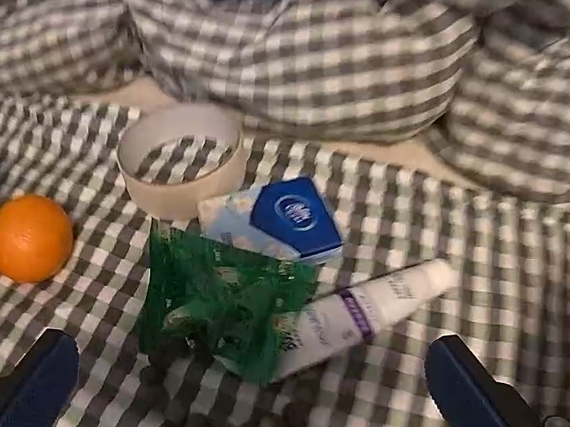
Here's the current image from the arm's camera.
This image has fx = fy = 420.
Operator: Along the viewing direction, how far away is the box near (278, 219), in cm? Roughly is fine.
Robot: Close to 23cm.
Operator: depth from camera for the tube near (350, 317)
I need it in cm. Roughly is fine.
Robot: Somewhere near 20cm.
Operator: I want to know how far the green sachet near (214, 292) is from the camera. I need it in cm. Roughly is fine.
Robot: 19cm or so.
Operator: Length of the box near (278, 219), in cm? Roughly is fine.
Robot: Around 7cm, longest side.
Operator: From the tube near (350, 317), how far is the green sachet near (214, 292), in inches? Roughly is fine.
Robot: Around 3in, point to point.
